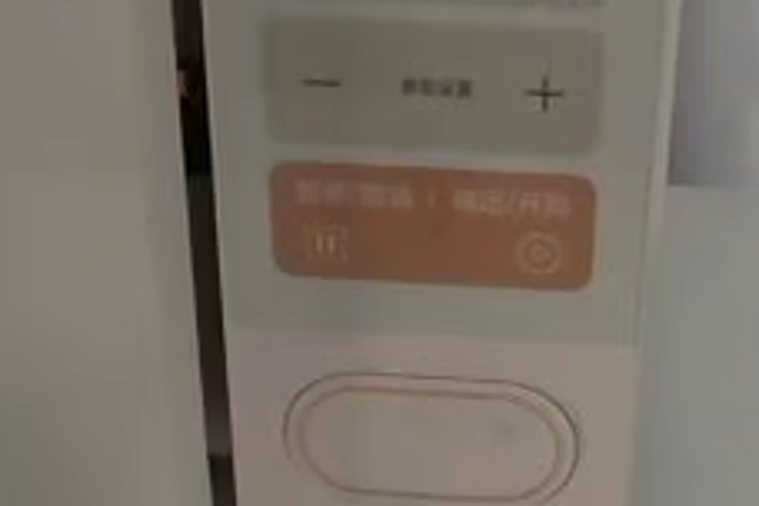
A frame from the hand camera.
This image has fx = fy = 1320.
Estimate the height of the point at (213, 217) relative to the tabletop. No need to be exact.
0.09 m.
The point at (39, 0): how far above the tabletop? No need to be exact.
0.13 m.
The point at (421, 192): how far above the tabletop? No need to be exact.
0.10 m.
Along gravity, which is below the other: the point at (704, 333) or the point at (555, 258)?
The point at (704, 333).
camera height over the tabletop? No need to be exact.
0.19 m.
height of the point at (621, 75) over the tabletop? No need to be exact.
0.12 m.
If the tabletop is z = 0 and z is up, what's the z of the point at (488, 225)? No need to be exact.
0.09 m.
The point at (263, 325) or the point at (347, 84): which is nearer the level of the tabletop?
The point at (263, 325).
